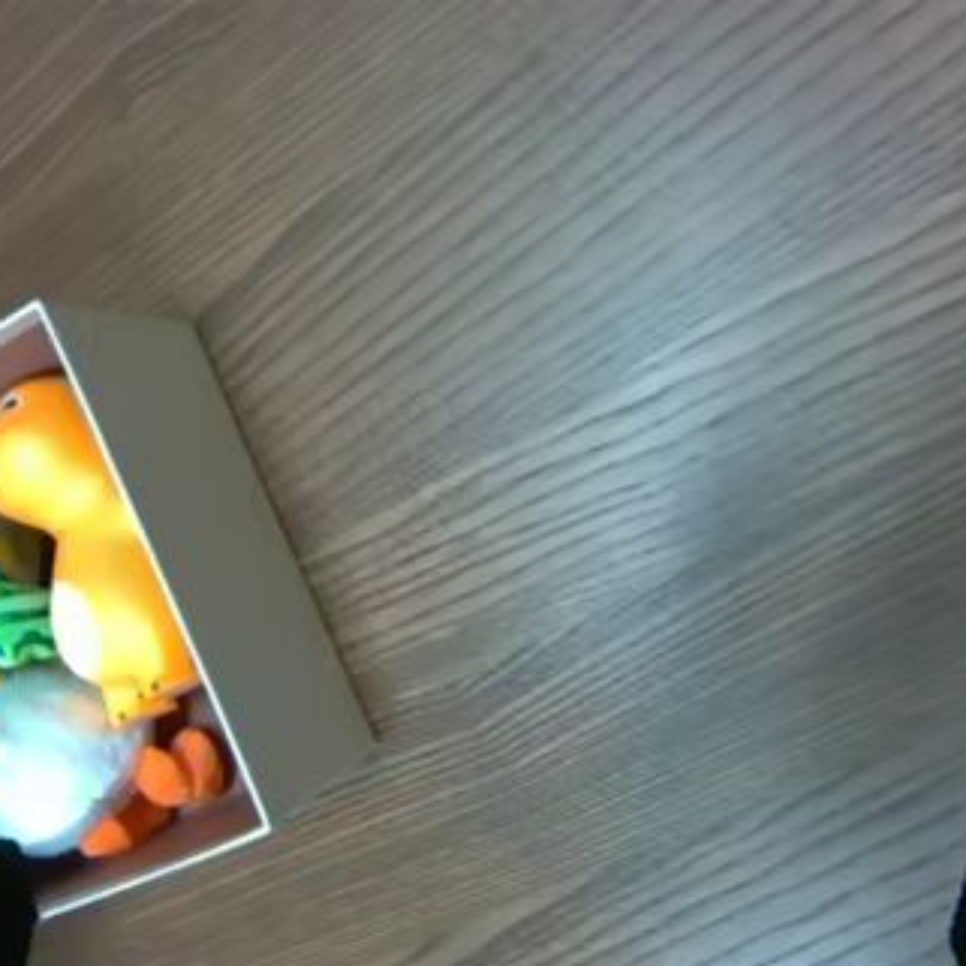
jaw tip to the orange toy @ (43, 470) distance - 0.316 m
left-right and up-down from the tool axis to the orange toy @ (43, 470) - left by 0.163 m, then down by 0.056 m
